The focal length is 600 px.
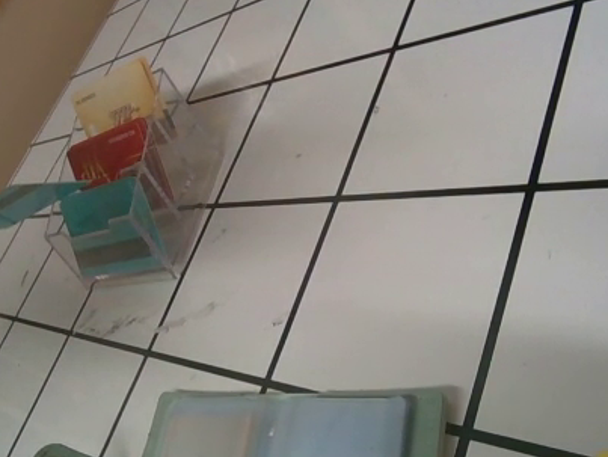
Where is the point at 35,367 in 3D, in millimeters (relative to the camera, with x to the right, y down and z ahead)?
(-192, 99, 410)

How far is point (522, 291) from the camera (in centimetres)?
21.8

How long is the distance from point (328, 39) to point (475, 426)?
10.76 inches

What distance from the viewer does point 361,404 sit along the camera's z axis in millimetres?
223

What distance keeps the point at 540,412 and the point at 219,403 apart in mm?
140

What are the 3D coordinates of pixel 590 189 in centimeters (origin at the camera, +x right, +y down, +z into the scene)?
(10.5, -1.4, 22.4)

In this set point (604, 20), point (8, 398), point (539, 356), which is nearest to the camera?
point (539, 356)

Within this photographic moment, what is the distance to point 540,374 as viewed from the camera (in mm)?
197

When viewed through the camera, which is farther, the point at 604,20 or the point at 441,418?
the point at 604,20

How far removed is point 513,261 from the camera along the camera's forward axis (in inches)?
8.93

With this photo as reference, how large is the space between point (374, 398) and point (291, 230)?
119 millimetres

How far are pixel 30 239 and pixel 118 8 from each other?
35.5 centimetres

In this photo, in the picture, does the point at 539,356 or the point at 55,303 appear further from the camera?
the point at 55,303

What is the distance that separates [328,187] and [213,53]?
0.234 meters

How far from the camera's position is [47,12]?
0.784 meters

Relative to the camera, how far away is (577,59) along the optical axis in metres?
0.260

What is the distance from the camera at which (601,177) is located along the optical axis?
0.735ft

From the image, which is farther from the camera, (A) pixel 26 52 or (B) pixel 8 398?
(A) pixel 26 52

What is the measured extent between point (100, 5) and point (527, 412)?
823 mm

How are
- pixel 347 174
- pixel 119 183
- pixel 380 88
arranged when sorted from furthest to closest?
pixel 119 183 > pixel 380 88 > pixel 347 174

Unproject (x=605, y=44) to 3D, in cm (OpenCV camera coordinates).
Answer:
(12.5, -7.6, 25.5)

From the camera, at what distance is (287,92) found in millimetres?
391

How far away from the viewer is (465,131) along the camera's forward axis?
277mm
